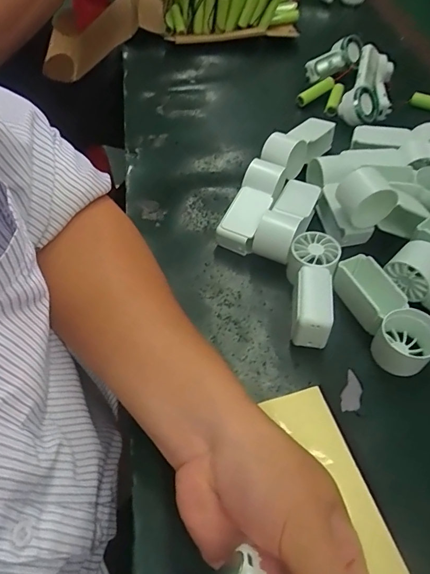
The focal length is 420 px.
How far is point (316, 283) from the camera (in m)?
0.314
